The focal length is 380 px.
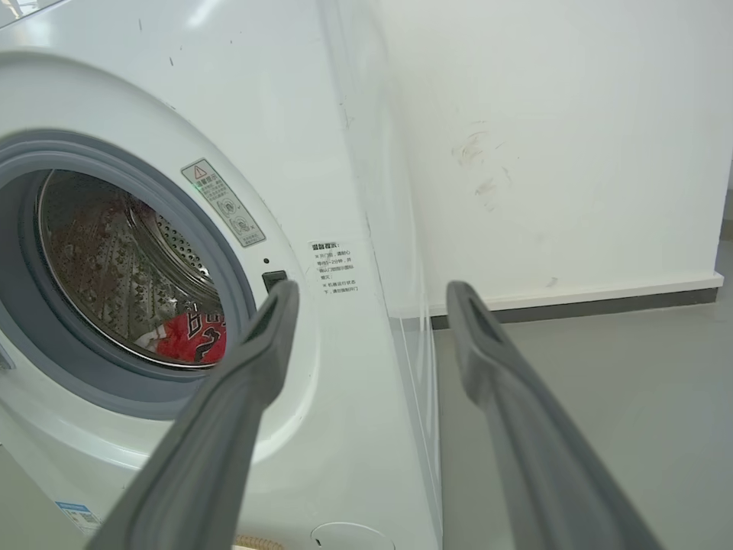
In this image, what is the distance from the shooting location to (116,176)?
0.322 meters

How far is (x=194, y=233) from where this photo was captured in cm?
33.7

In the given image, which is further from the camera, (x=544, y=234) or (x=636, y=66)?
(x=544, y=234)

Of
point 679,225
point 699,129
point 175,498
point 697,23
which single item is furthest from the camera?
point 679,225

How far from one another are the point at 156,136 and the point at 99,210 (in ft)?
1.510

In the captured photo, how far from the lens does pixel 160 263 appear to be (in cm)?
75.2

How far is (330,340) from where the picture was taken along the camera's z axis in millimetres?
350

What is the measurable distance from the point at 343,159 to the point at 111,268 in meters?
0.602

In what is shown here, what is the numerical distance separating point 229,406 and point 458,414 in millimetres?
792

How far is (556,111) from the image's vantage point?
30.73 inches

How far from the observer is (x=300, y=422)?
1.344 feet

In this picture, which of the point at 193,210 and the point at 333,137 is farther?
the point at 193,210

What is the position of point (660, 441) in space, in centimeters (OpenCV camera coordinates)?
(50.1, 28.4, 63.0)

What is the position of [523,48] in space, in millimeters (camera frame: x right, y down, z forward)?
(313, -453, 739)

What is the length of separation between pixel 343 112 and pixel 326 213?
74 millimetres

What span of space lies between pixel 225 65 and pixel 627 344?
961 millimetres

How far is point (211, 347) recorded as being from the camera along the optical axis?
0.651 meters

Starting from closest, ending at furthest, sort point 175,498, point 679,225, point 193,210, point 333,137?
point 175,498
point 333,137
point 193,210
point 679,225

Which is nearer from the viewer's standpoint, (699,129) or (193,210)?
(193,210)

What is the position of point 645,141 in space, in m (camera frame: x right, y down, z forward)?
(0.589, -0.282, 0.778)

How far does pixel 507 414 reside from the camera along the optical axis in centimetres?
7.5

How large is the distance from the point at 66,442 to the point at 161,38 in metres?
0.535

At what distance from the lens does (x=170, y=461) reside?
62 millimetres
